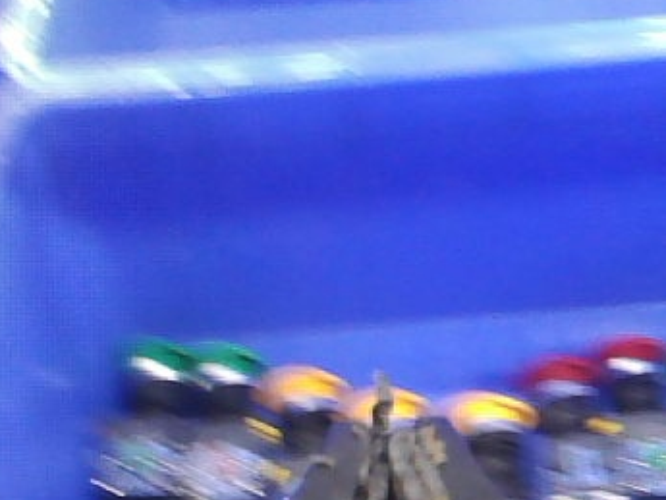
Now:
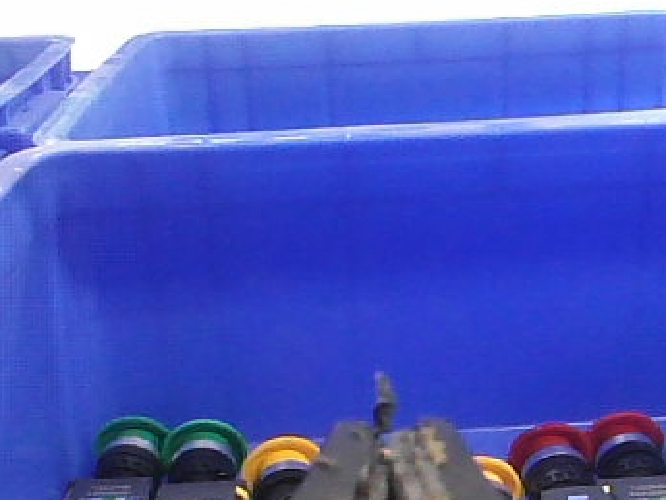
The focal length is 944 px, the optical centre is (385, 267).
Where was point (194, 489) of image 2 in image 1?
[225, 434]
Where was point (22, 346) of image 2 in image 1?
[38, 337]
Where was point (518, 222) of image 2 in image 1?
[539, 152]
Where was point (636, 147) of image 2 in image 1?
out of view
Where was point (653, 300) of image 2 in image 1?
out of view
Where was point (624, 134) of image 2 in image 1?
[661, 63]
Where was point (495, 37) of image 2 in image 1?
out of view
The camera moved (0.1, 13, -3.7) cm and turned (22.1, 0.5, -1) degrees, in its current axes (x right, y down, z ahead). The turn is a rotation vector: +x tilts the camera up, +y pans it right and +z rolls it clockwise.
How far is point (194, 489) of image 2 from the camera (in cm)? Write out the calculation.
Match in image 1: (225, 434)
Lens distortion: small
With the camera's turn undone = (225, 434) rotated by (-22.1, -0.5, 1) degrees = (183, 857)
Parallax in y = 857 − 489 = 368 px
Pixels from centre = 857 − 267 = 590 px
Depth = (focal length × move down − pixels from centre × move ahead) ÷ parallax = (944 × 13 − 590 × (-3.7)) ÷ 368 = (12272 − (-2183)) ÷ 368 = 14455 ÷ 368 = 39.3 cm
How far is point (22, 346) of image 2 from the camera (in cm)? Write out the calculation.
Match in image 1: (38, 337)
Lens distortion: small
With the camera's turn undone = (38, 337) rotated by (-22.1, -0.5, 1) degrees = (-16, 728)
Parallax in y = 728 − 346 = 382 px
Pixels from centre = 728 − 267 = 461 px
Depth = (focal length × move down − pixels from centre × move ahead) ÷ parallax = (944 × 13 − 461 × (-3.7)) ÷ 382 = (12272 − (-1705.7)) ÷ 382 = 13977.7 ÷ 382 = 36.6 cm
